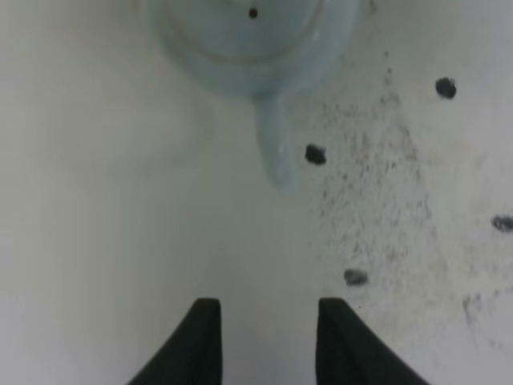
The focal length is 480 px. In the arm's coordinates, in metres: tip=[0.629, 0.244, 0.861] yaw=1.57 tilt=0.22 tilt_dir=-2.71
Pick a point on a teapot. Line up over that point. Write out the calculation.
Teapot: at (256, 47)
Where the gripper would land: (288, 214)
Error right in the image ≈ -0.014 m
Error up in the image ≈ 0.075 m
Image right, in the arm's axes = (cos(yaw), sin(yaw)) = (cos(1.57), sin(1.57)) = (0.001, 1.000)
Image up, in the arm's axes = (-sin(yaw), cos(yaw)) = (-1.000, 0.001)
Move = error right × image right + error up × image up = -0.014 × (0.001, 1.000) + 0.075 × (-1.000, 0.001) = (-0.075, -0.014) m
New position = tip + move = (0.629, 0.244) + (-0.075, -0.014) = (0.554, 0.230) m
Length of the move = √((-0.075)² + (-0.014)²) = 0.076 m
Lined up already (within 0.02 m)? 0.076 ≥ 0.02, so no
